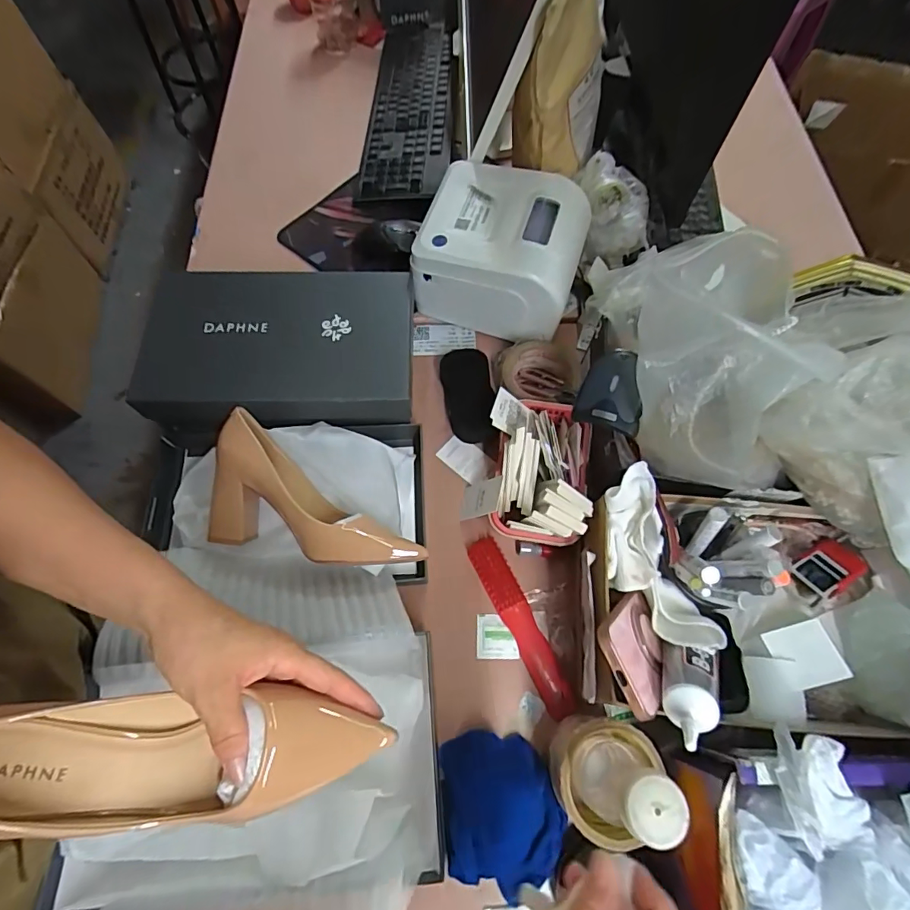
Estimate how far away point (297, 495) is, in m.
0.46
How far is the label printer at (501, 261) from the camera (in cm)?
62.4
